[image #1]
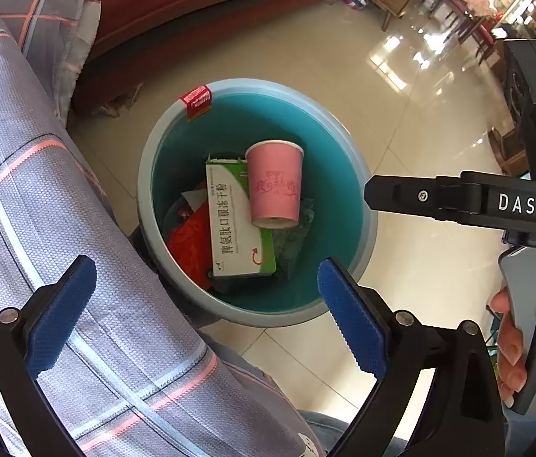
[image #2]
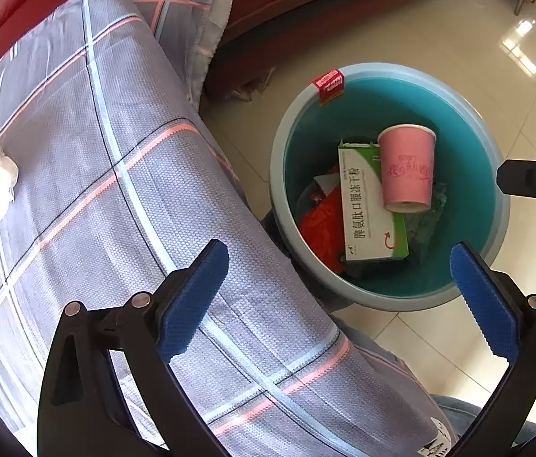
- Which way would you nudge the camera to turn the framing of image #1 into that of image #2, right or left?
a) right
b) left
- b)
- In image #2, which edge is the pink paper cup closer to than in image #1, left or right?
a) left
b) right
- b)
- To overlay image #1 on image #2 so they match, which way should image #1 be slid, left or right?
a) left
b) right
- b)
